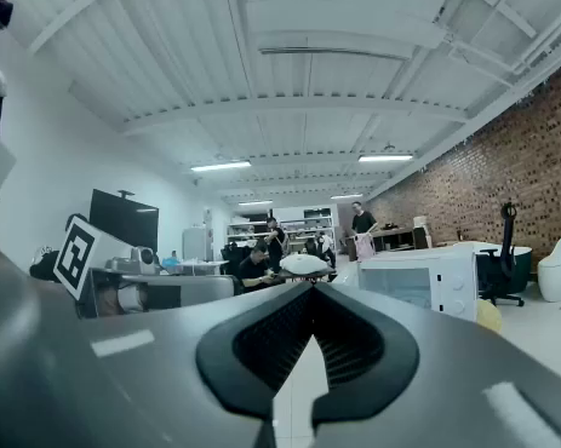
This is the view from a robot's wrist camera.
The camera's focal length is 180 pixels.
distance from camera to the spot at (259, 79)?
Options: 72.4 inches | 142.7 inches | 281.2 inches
72.4 inches

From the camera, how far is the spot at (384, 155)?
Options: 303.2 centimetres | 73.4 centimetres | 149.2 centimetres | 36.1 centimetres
303.2 centimetres

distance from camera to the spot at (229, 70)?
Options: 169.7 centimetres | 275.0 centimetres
169.7 centimetres

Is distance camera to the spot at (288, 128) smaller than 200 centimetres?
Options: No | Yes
No

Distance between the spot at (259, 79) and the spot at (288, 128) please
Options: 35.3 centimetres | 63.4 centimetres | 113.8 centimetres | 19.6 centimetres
113.8 centimetres

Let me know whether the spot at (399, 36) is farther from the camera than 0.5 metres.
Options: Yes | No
Yes

